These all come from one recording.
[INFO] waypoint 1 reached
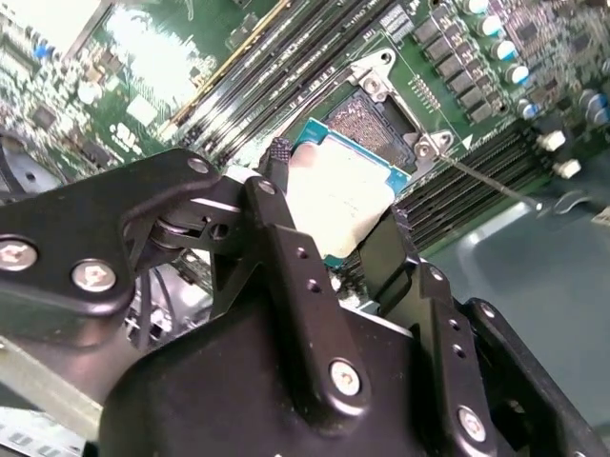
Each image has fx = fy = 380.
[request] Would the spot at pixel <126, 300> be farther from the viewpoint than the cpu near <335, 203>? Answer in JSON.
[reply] {"value": false}
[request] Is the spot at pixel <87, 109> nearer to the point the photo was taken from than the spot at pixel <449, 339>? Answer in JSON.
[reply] {"value": false}
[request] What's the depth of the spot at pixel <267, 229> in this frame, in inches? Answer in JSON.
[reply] {"value_in": 3.6}
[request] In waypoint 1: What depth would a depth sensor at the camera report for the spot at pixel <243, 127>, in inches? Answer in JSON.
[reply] {"value_in": 8.2}
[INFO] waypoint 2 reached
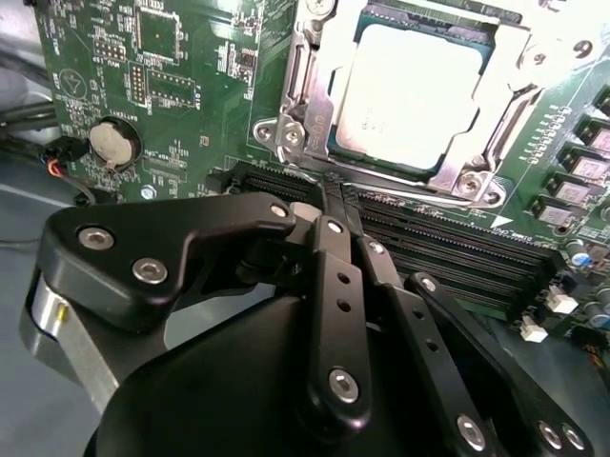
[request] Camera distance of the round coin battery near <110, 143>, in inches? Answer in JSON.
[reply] {"value_in": 6.5}
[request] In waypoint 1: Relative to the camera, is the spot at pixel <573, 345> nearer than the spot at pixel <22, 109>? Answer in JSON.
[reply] {"value": true}
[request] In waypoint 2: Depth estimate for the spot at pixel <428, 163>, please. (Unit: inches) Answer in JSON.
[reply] {"value_in": 5.4}
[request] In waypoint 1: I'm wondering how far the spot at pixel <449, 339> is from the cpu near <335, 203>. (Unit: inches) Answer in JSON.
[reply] {"value_in": 2.8}
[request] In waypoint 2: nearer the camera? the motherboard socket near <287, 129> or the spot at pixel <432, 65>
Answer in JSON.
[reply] {"value": "spot at pixel <432, 65>"}
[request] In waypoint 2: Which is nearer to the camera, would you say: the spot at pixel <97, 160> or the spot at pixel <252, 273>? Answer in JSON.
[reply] {"value": "spot at pixel <252, 273>"}
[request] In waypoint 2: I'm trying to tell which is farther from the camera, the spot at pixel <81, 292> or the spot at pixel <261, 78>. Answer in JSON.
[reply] {"value": "spot at pixel <261, 78>"}
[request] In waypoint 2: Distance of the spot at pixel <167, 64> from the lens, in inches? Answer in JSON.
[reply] {"value_in": 5.7}
